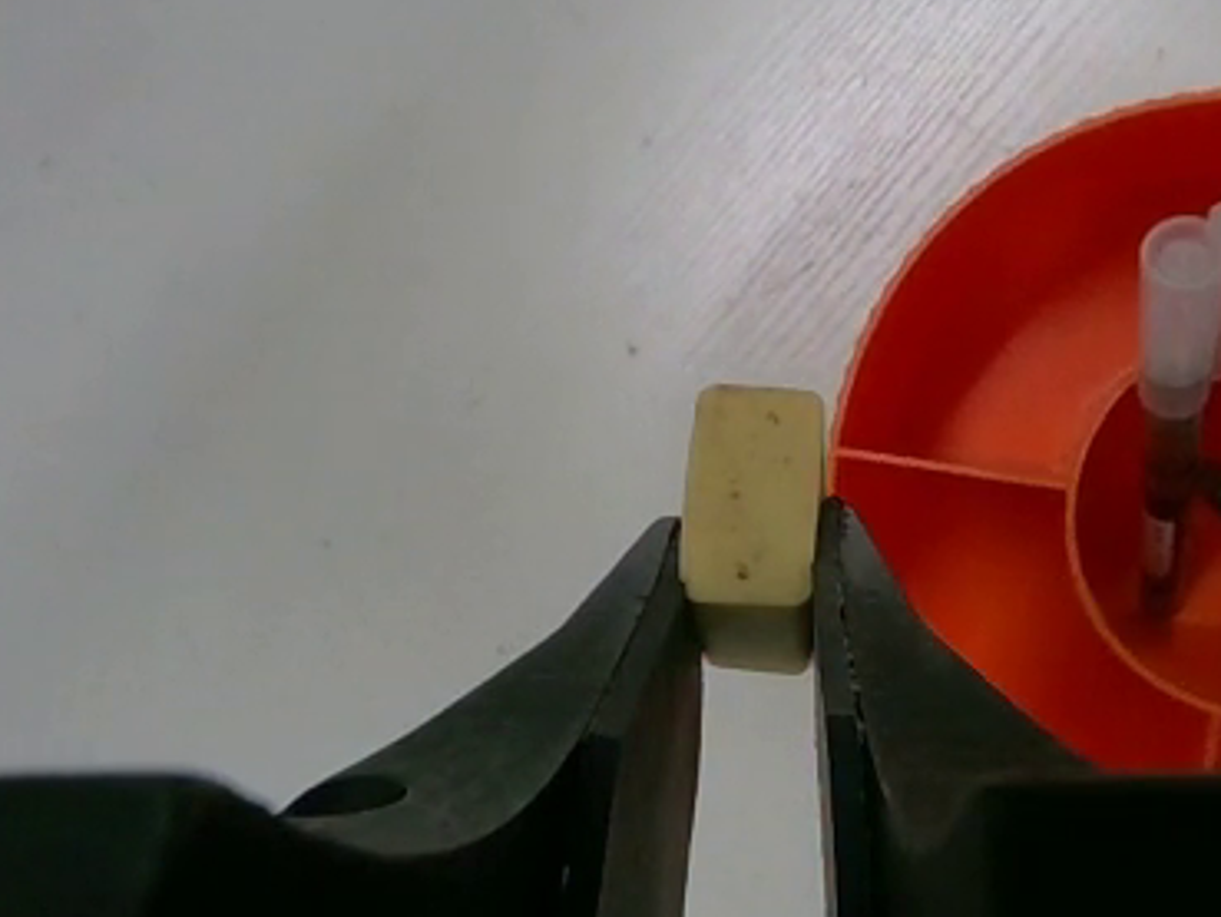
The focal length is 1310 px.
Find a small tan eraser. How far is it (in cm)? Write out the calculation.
Pixel: (756, 498)
Edges: (737, 668), (765, 388)
Size in the image = √((765 − 737)² + (668 − 388)²) = 281 px
Real size ≈ 2.9 cm
Depth = focal length × real size ÷ size in the image = 1310 × 2.9 ÷ 281 = 13.5 cm
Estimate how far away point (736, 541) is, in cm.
12.3
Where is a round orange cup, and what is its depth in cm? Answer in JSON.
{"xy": [951, 283], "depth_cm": 25.2}
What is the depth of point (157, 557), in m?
0.369
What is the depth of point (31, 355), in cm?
38.0
